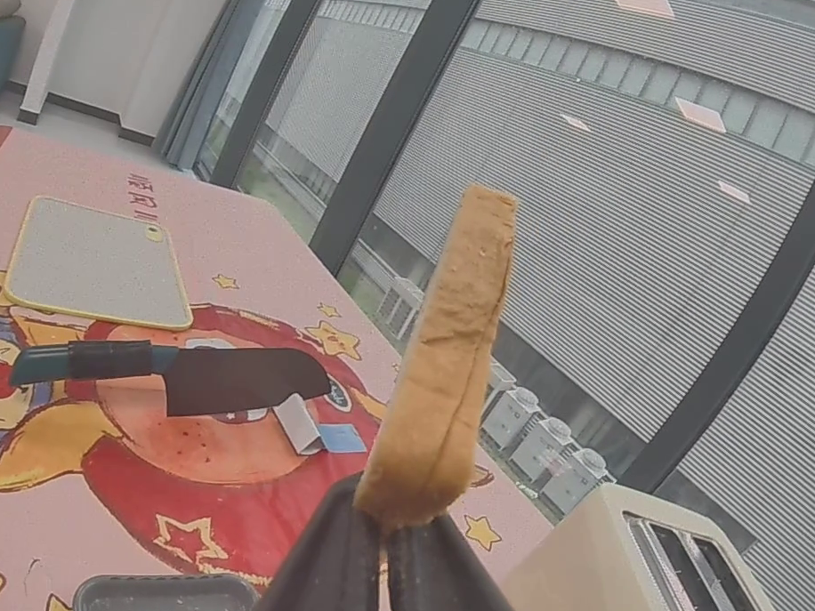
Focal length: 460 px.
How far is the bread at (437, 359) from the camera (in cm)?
7.9
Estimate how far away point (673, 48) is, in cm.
111.4
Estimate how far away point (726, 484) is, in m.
0.803
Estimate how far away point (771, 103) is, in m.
0.899
